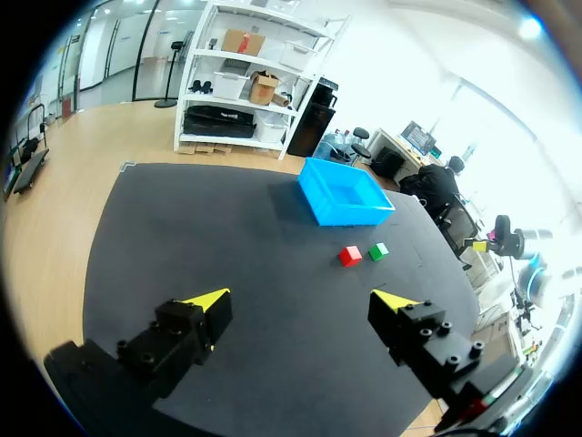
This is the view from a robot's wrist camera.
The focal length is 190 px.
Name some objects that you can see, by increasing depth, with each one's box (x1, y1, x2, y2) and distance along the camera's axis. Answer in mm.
red cube: [339, 246, 362, 267], 357 mm
green cube: [369, 243, 389, 261], 403 mm
blue plastic bin: [298, 158, 395, 226], 527 mm
white metal shelf: [184, 92, 298, 117], 1115 mm
white plastic storage box: [212, 72, 249, 100], 1157 mm
cardboard box: [249, 70, 279, 106], 1227 mm
black case: [184, 106, 256, 138], 1416 mm
wooden pallet: [178, 142, 232, 155], 1455 mm
black office chair: [435, 197, 478, 270], 1456 mm
white plastic storage box: [255, 110, 286, 143], 1700 mm
white metal shelf: [179, 133, 283, 150], 1753 mm
computer monitor: [402, 121, 436, 156], 2280 mm
black stool: [351, 127, 371, 167], 2299 mm

